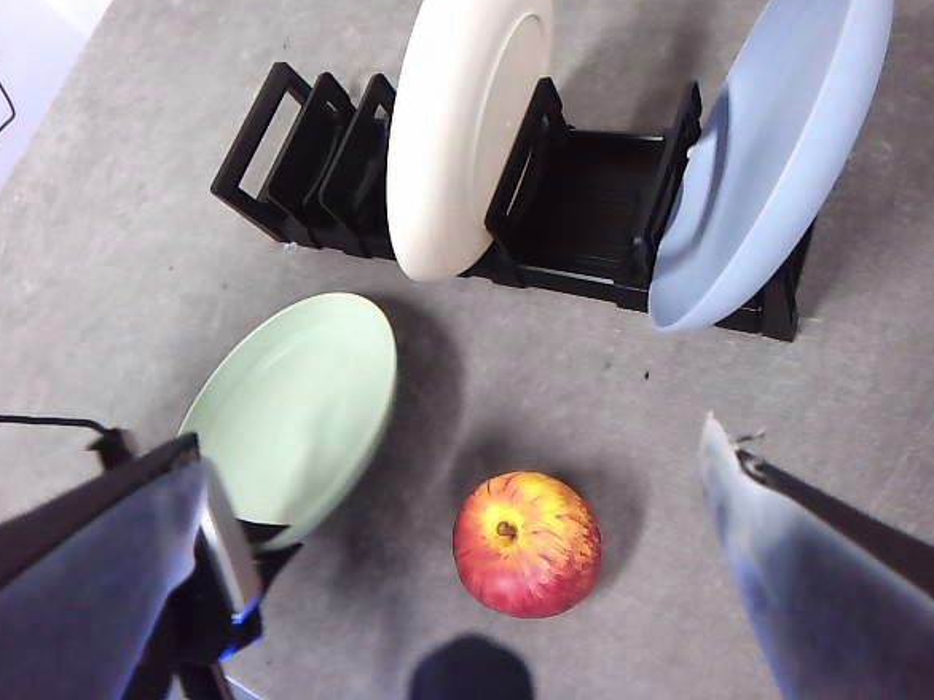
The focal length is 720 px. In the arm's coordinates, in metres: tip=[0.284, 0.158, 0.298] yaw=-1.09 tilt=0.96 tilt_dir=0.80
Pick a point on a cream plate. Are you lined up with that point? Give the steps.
Cream plate: at (464, 94)
Spot straight below the gripper: (680, 628)
Error right in the image ≈ -0.043 m
Error up in the image ≈ 0.211 m
Image right, in the arm's axes = (cos(yaw), sin(yaw)) = (cos(-1.09), sin(-1.09)) = (0.462, -0.887)
Image up, in the arm's axes = (-sin(yaw), cos(yaw)) = (0.887, 0.462)
Move = error right × image right + error up × image up = -0.043 × (0.462, -0.887) + 0.211 × (0.887, 0.462) = (0.167, 0.136) m
Goal = tip + move = (0.284, 0.158) + (0.167, 0.136) = (0.451, 0.294) m
Length of the move = √(0.167² + 0.136²) = 0.215 m
Lined up (within 0.02 m)? 0.215 ≥ 0.02, so no
